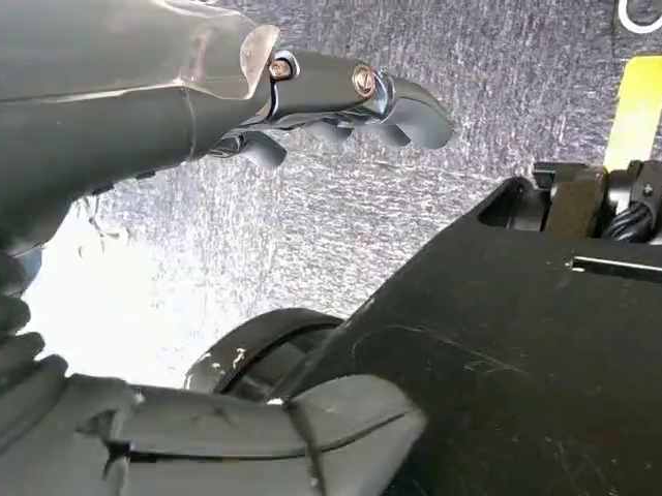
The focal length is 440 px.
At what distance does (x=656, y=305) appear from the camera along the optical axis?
113 millimetres

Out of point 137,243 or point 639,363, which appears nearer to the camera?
point 639,363

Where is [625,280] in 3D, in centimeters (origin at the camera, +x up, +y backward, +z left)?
(-0.9, -12.3, -8.3)

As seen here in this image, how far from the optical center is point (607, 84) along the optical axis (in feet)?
1.585

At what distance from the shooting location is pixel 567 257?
13.9 centimetres

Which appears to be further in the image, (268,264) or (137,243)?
(137,243)

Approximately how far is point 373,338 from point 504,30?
558 millimetres

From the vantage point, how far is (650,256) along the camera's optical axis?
0.430 ft

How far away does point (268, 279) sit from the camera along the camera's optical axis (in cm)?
85.3

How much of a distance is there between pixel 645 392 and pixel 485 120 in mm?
538

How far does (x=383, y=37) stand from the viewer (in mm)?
654

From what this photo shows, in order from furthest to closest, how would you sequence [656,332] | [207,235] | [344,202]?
1. [207,235]
2. [344,202]
3. [656,332]

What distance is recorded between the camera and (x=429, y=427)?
3.80 inches

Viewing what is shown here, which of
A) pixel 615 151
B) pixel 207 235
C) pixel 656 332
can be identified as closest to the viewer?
pixel 656 332

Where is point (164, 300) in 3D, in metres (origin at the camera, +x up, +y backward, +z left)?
(-0.127, -1.081, 0.404)

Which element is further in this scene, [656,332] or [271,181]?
[271,181]

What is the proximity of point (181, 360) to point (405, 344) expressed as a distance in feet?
3.370

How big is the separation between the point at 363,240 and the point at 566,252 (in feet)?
1.867

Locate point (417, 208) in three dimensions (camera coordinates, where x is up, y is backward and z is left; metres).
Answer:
(0.058, -0.646, -0.126)

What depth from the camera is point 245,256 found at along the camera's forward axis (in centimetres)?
89.3

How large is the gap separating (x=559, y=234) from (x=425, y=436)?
0.096 meters

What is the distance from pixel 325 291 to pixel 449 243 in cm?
61.1

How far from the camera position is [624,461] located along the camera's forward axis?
81 millimetres
